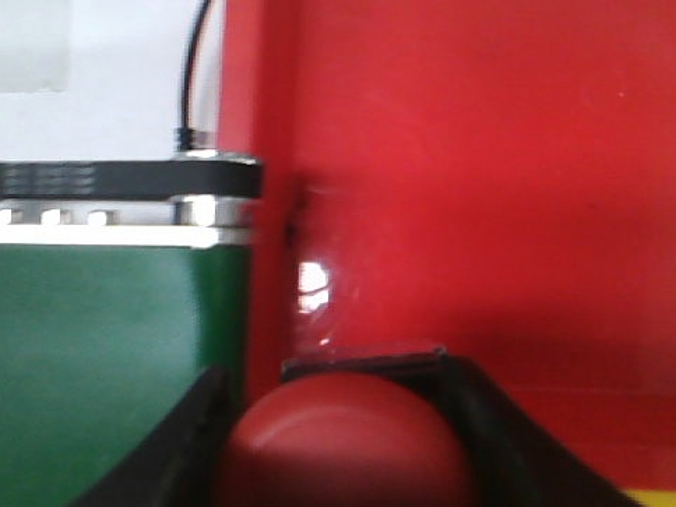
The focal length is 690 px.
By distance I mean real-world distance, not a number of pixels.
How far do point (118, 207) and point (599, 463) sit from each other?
0.164m

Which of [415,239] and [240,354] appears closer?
[240,354]

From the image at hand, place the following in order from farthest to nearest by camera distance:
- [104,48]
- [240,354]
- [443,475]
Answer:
[104,48], [240,354], [443,475]

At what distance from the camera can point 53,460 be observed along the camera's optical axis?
18.9cm

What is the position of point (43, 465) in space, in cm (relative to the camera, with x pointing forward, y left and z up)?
(18.9, 8.0, -5.7)

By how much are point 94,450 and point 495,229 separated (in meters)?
0.151

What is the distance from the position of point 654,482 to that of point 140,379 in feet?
0.511

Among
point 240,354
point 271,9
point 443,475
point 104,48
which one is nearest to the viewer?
point 443,475

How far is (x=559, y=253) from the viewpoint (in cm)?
24.9

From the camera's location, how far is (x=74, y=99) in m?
0.263

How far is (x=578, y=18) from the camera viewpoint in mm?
251

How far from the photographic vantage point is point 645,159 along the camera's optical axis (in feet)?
0.815

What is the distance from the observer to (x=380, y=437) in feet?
0.297

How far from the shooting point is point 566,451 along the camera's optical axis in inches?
3.33

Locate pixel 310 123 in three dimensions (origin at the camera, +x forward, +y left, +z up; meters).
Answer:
(0.255, 0.010, 0.048)

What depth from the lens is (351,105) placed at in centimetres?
25.4

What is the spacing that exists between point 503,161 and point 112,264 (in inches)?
5.60

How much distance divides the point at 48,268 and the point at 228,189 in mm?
54

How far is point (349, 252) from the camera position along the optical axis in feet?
0.828

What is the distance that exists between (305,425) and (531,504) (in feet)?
0.099

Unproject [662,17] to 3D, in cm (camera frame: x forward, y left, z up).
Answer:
(24.9, -11.7, 8.5)

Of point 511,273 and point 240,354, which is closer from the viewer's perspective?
point 240,354

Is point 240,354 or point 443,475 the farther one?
point 240,354
